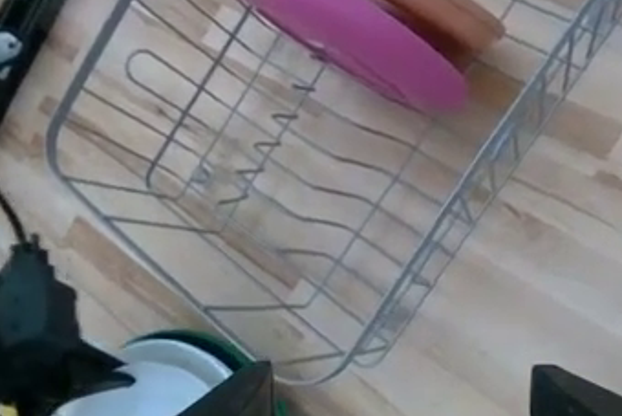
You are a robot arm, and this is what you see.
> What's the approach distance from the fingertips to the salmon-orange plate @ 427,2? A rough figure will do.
The along-axis distance from the fingertips to the salmon-orange plate @ 427,2 works out to 28 centimeters.
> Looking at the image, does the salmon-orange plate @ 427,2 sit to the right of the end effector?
Yes
